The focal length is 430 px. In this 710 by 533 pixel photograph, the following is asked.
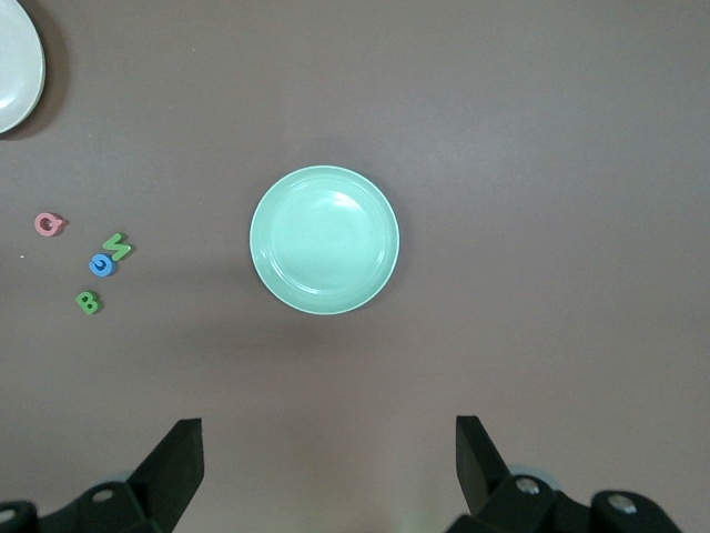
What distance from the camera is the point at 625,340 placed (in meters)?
0.605

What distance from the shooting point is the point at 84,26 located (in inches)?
22.06

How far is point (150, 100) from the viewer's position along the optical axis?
57.2 cm

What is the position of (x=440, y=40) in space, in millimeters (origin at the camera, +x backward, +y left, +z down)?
(-551, -108, -294)

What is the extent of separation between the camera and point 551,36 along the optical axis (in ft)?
1.792

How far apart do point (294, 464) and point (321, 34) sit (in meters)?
0.610

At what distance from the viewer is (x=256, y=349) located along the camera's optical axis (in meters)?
0.622

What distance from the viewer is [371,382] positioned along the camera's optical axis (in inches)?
24.61

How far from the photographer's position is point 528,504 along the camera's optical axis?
97 mm

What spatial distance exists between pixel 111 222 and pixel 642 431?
824 mm

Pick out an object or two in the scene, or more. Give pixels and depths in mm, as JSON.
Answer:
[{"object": "mint green plate", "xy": [323, 238], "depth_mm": 591}]

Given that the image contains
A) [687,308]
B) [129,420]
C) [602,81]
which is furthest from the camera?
[129,420]

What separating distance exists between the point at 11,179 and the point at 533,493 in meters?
0.742

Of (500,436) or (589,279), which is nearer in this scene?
(589,279)

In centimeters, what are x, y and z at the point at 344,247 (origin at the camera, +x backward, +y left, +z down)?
(-59.3, 1.8, -2.9)

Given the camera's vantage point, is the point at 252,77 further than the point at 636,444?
No

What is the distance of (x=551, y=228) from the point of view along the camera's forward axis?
58.4 cm

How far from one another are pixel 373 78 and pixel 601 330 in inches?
18.51
